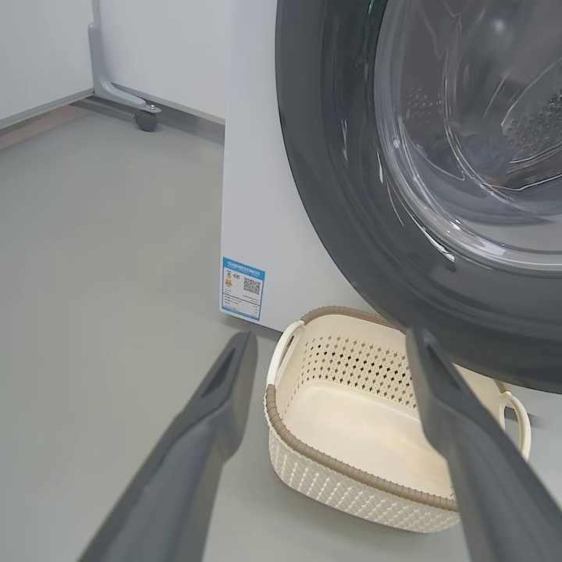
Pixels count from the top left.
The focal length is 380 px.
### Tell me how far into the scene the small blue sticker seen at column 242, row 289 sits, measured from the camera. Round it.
around 53 cm

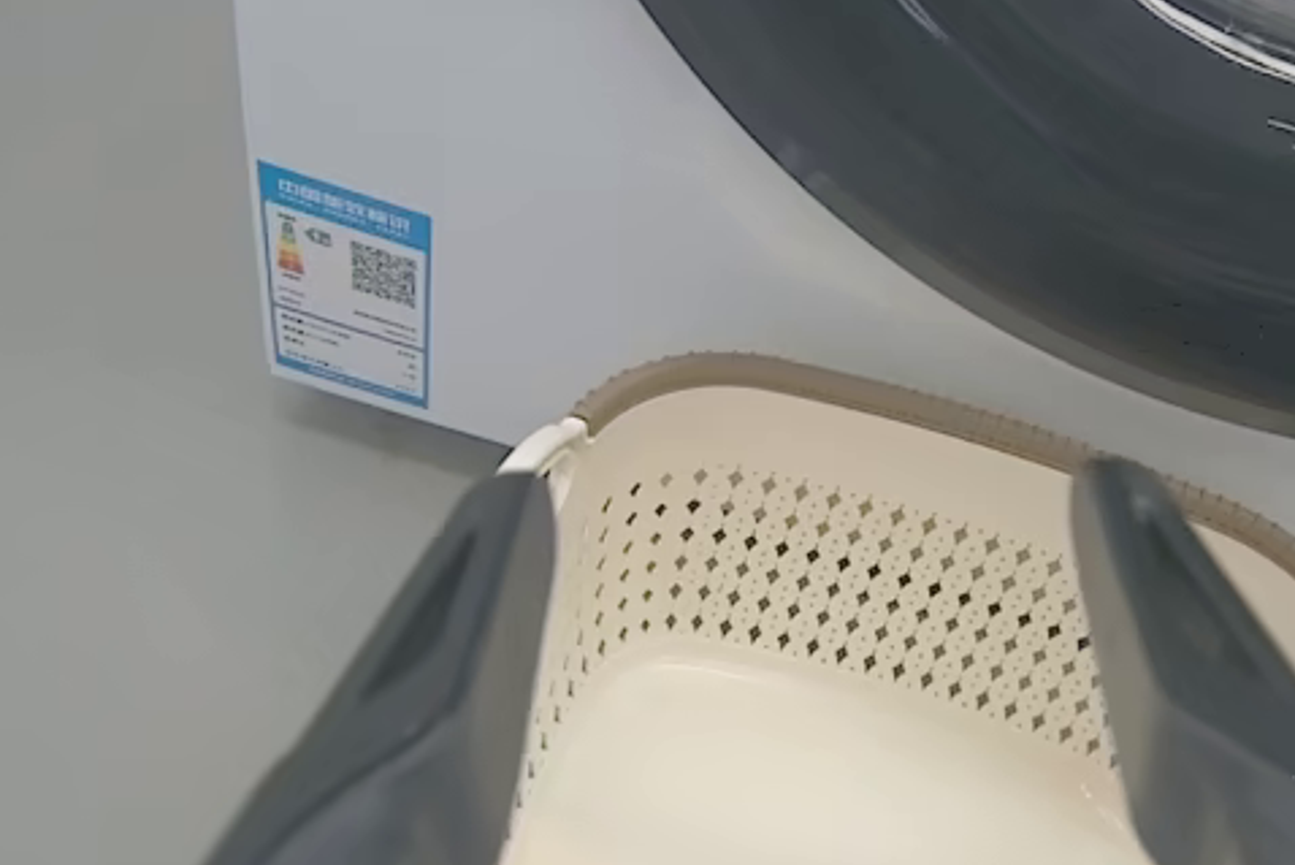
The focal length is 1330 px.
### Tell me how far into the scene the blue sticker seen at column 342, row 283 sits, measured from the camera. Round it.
around 46 cm

